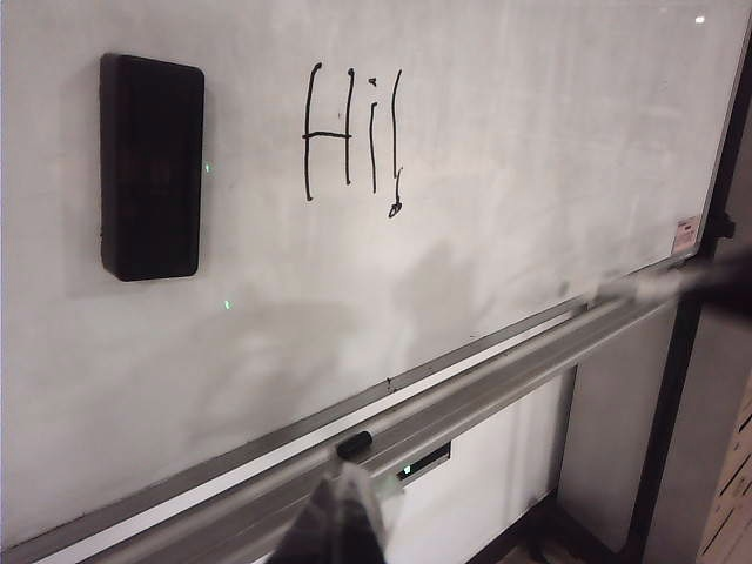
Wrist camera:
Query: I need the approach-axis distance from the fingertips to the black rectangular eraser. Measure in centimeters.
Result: 23.3
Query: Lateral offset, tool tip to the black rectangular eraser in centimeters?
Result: left 12.7
